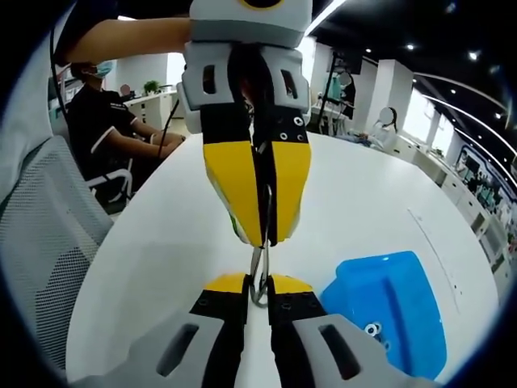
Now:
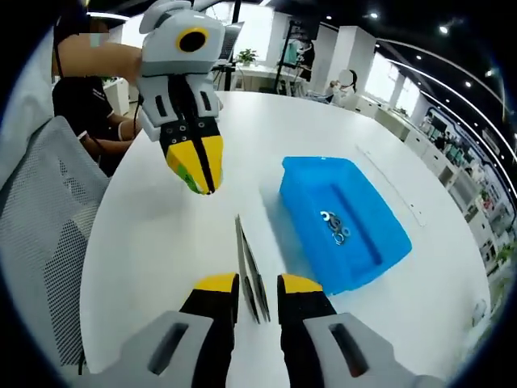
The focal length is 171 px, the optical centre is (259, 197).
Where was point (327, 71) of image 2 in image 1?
[368, 109]
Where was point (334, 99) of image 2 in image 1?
[376, 141]
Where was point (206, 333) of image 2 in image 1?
on the gripper
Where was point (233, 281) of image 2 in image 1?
on the gripper
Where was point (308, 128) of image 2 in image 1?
[359, 185]
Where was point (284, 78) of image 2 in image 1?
[327, 115]
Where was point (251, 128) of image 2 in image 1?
hidden
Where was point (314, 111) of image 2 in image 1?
[362, 158]
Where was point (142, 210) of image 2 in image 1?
[135, 287]
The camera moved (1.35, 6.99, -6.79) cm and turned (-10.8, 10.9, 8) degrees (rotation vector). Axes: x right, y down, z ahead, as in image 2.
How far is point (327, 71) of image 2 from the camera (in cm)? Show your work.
Match in image 1: (368, 109)
Lens distortion: too large to triangulate
Depth ≈ 329.1 cm
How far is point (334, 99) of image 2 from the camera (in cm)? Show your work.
Match in image 1: (376, 141)
Lens distortion: too large to triangulate
Depth ≈ 176.9 cm
